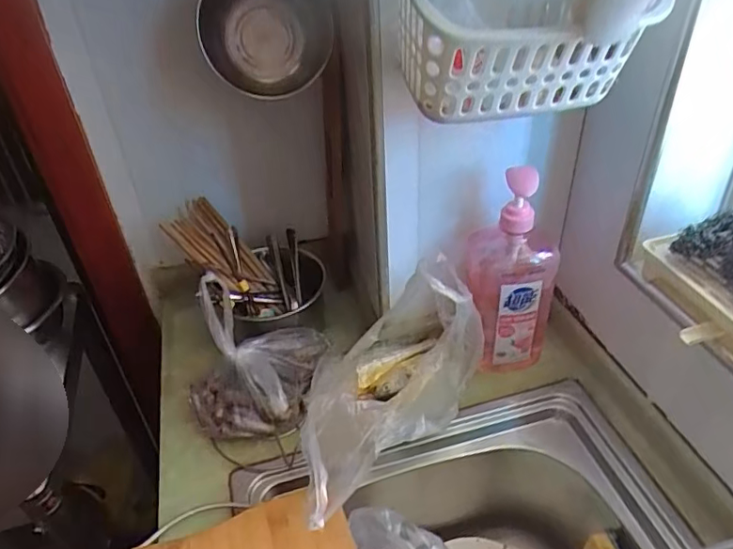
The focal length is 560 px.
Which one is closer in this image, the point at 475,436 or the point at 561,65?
the point at 561,65

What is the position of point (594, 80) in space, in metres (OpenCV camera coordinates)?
(0.197, -0.168, 0.483)

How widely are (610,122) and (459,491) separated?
46.3 centimetres

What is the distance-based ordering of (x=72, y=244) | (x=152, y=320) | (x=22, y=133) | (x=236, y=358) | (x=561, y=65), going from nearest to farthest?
(x=561, y=65) < (x=236, y=358) < (x=22, y=133) < (x=72, y=244) < (x=152, y=320)

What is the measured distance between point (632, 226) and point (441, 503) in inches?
15.83

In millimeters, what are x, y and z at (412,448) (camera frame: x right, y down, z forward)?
(53, 203, 651)

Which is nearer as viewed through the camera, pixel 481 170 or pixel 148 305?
pixel 481 170

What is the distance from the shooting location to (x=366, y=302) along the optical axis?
794mm

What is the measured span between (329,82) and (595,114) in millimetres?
308

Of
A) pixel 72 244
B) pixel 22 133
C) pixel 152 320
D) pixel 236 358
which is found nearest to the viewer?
pixel 236 358

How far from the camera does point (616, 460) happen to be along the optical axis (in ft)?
2.28

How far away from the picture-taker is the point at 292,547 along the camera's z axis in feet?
1.76

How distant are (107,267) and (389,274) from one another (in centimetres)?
47.2

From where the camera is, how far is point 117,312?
94.3 centimetres

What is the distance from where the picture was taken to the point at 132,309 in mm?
935

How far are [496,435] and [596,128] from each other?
14.47 inches

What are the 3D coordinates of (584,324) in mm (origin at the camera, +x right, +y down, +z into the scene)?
(285, 66, 732)

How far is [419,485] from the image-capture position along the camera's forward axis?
26.35 inches

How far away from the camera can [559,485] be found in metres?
0.67

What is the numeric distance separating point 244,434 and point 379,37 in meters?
0.45

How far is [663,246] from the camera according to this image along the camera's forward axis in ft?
1.88

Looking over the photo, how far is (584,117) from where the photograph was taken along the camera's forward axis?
59.5 cm

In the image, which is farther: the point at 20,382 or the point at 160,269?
the point at 160,269
